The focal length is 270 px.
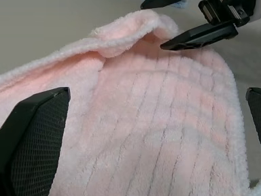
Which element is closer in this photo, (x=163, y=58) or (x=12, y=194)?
(x=12, y=194)

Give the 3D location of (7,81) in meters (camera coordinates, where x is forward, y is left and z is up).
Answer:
(0.190, 0.088, 0.012)

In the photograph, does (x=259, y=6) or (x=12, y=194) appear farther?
(x=259, y=6)

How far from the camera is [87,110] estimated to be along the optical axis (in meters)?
0.19

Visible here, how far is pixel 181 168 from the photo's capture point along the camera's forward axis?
157mm

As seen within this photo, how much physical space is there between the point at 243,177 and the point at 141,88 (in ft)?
0.32

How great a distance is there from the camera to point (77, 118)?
7.10 inches

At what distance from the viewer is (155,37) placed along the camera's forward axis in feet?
0.91

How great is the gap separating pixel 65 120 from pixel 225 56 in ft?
0.89

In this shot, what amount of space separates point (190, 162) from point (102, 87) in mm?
92

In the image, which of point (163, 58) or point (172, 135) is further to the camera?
point (163, 58)

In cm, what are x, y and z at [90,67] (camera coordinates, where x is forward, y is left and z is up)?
(22.1, 3.4, 2.6)

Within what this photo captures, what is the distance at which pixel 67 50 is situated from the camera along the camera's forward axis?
212mm

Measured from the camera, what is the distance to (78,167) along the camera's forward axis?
5.92 inches

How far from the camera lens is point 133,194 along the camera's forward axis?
0.14 meters

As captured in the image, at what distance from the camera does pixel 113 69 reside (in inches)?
9.37

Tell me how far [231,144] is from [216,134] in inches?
0.48
